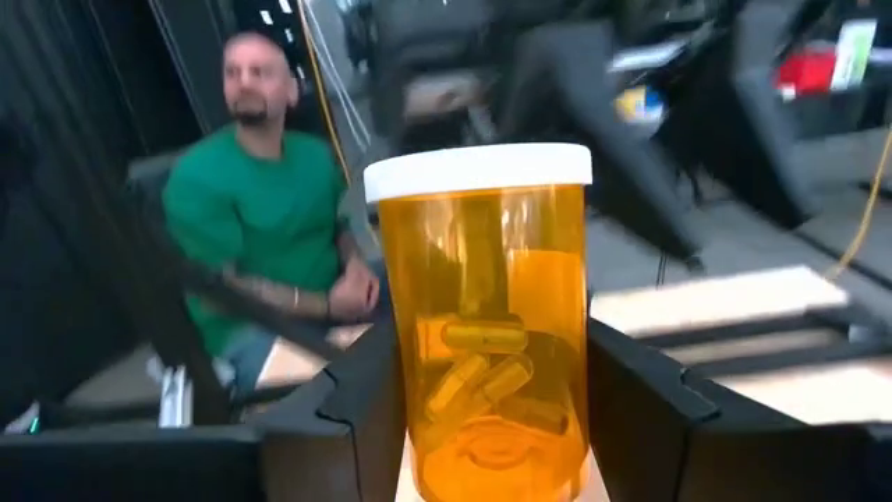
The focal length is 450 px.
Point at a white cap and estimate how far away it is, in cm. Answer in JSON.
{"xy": [524, 165], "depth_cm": 7.3}
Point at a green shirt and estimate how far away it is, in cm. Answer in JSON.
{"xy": [248, 204], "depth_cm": 96.0}
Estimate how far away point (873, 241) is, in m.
2.27
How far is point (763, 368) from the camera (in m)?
0.48
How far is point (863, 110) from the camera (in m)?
2.88
